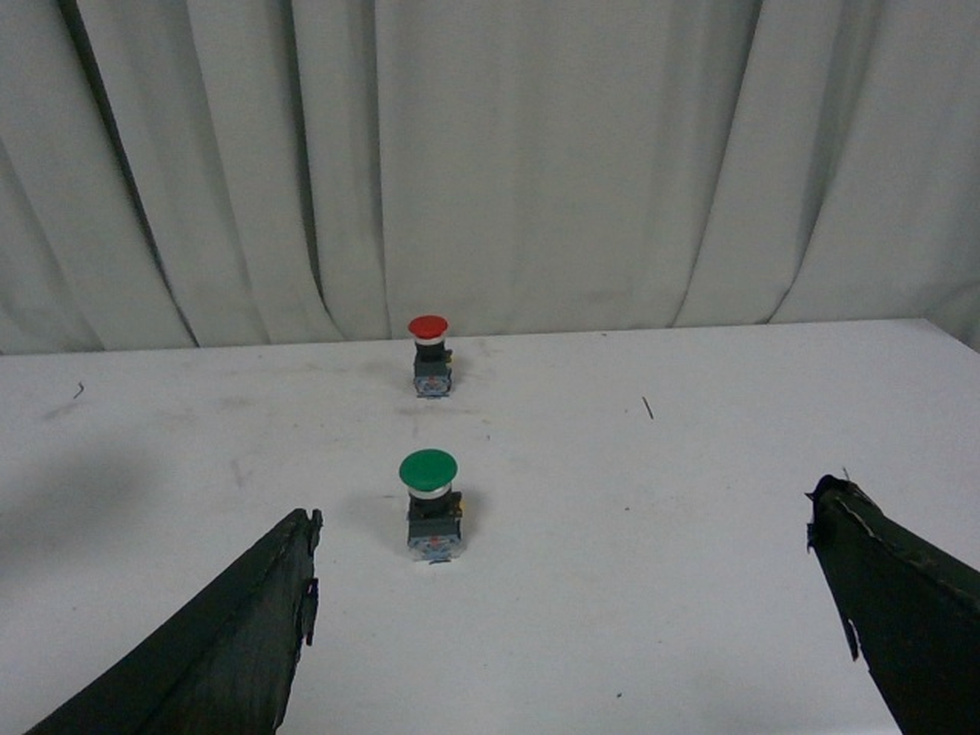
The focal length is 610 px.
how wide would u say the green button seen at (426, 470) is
approx. 3.7 centimeters
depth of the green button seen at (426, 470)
approx. 39.4 centimeters
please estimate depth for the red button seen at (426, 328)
approx. 57.7 centimeters
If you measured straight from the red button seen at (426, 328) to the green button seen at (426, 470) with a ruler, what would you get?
approx. 21.2 centimeters
